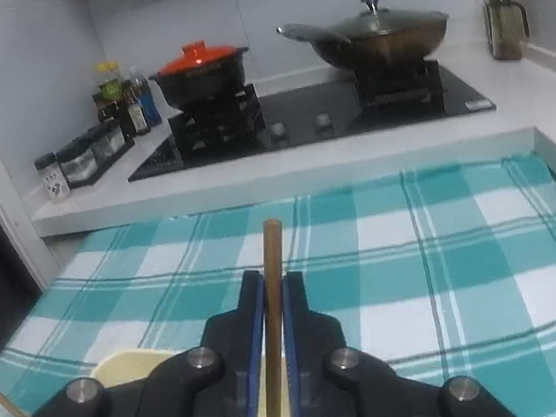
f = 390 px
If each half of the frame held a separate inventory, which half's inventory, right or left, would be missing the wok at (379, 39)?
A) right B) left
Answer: B) left
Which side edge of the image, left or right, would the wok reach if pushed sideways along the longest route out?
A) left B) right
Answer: A) left
